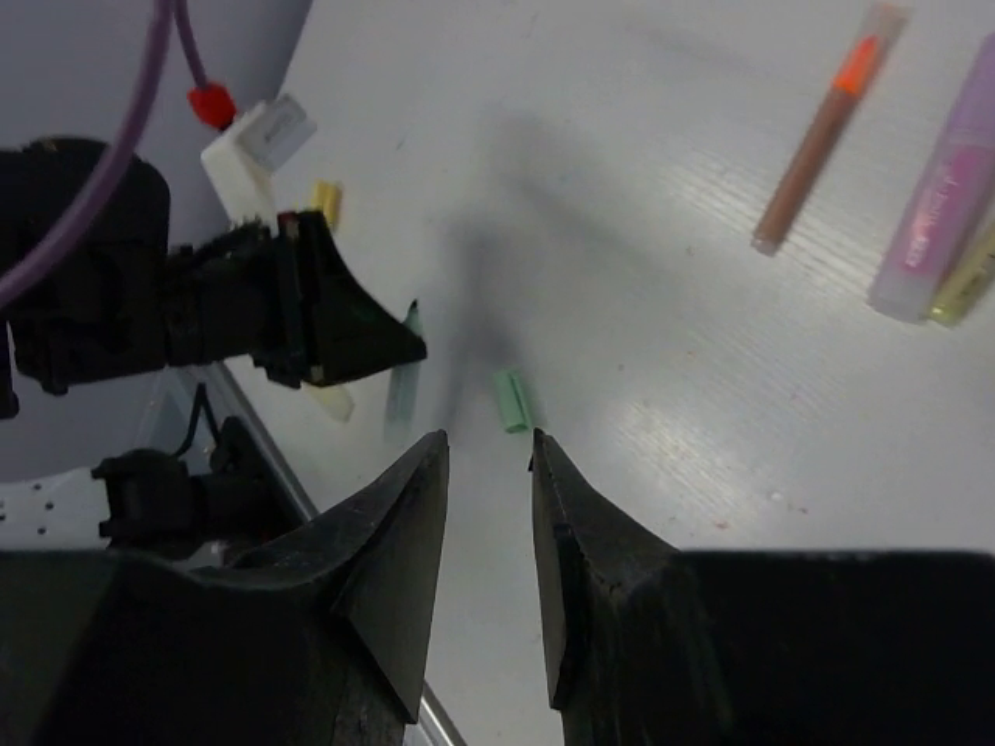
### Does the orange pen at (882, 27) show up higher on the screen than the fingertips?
Yes.

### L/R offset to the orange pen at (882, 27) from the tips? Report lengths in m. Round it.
Right by 0.18 meters.

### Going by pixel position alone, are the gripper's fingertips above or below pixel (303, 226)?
Below.

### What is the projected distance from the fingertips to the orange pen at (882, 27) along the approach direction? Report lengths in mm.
Approximately 223 millimeters.

